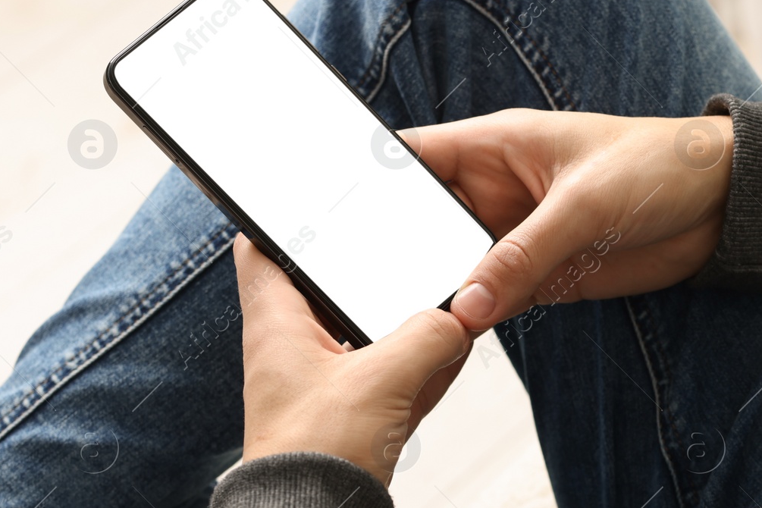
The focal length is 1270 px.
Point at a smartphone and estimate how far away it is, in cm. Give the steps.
Position in the image: (297, 159)
Endpoints: (159, 25), (446, 305)
Size in pixels = sqrt((446 - 159)**2 + (305 - 25)**2) = 401 px
Physical size ~ 15.3 cm
Distance = focal length * physical size / size in pixels = 1270 * 15.3 / 401 = 48.5 cm
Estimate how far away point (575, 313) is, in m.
0.509
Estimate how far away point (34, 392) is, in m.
0.493
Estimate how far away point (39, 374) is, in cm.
49.6
